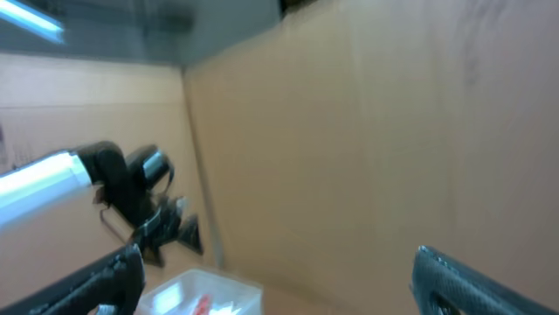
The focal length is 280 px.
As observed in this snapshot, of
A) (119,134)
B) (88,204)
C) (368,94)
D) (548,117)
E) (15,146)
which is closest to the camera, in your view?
(548,117)

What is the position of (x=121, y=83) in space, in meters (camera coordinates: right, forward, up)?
(-0.487, 0.883, 0.228)

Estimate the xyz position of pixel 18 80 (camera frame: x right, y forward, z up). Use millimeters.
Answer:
(-651, 708, 190)

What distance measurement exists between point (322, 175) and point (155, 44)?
1.03 metres

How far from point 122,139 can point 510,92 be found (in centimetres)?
95.8

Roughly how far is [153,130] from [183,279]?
1.616ft

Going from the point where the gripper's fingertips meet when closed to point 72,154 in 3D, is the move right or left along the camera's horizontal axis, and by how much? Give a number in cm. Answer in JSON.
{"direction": "left", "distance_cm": 30.0}

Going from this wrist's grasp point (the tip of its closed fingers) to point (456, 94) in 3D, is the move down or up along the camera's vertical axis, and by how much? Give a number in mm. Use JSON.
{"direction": "up", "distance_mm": 142}

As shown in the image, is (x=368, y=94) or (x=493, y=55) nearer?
(x=493, y=55)

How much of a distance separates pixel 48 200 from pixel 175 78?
719mm

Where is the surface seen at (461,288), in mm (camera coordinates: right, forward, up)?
(47, 71, -33)

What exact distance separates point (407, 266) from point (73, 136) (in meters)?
0.92

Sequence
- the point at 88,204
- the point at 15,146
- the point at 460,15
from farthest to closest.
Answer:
1. the point at 88,204
2. the point at 15,146
3. the point at 460,15

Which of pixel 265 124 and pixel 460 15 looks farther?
pixel 265 124

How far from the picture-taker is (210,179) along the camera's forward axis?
1013 millimetres

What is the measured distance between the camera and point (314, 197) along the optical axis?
726 mm

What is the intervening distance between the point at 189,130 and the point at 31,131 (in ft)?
1.48

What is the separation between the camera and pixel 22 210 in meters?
0.36

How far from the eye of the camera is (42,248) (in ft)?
2.38

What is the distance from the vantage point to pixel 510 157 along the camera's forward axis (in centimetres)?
45.7

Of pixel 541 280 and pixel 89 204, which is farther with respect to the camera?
pixel 89 204

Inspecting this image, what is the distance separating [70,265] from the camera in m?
0.77

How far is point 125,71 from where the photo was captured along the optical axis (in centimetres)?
89.2

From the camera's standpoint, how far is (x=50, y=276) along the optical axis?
737mm

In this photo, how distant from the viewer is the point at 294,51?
27.07 inches

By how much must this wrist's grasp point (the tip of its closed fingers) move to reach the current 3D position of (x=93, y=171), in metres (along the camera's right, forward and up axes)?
(-0.277, 0.329, 0.013)

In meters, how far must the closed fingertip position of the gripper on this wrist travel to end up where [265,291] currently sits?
0.91
